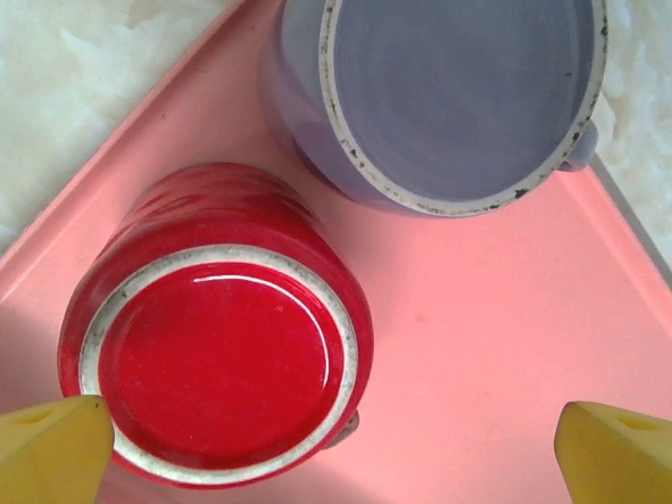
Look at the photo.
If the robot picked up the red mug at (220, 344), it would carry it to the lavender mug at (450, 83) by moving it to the right in the frame.
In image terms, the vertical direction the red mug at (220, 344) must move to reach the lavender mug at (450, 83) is up.
